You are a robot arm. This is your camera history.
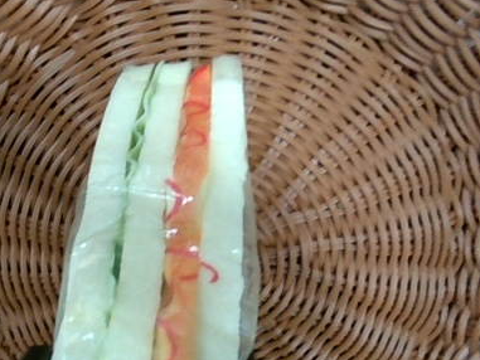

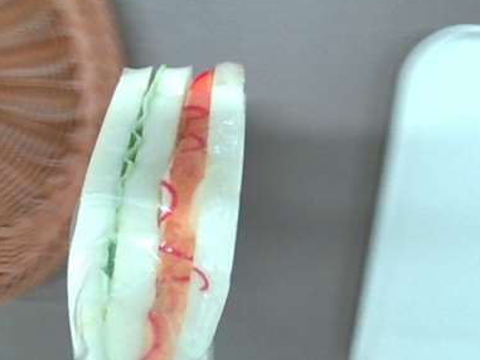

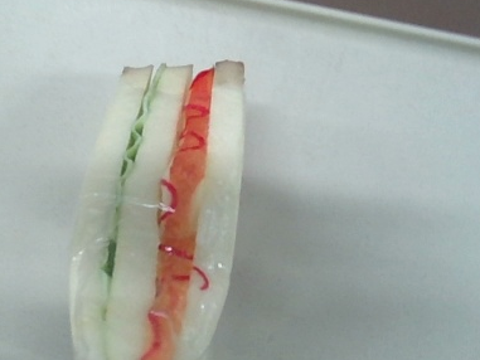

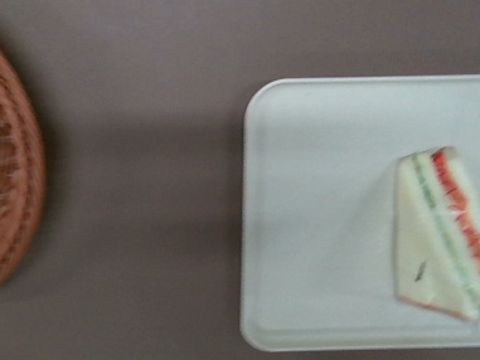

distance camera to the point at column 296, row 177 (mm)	449
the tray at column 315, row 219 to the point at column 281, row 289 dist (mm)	77
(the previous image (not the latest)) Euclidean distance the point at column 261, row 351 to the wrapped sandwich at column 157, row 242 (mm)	165
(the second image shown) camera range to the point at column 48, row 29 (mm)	296
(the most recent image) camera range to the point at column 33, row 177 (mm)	367
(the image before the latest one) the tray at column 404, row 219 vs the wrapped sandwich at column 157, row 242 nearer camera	wrapped sandwich
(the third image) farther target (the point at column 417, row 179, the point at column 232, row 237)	point at column 417, row 179
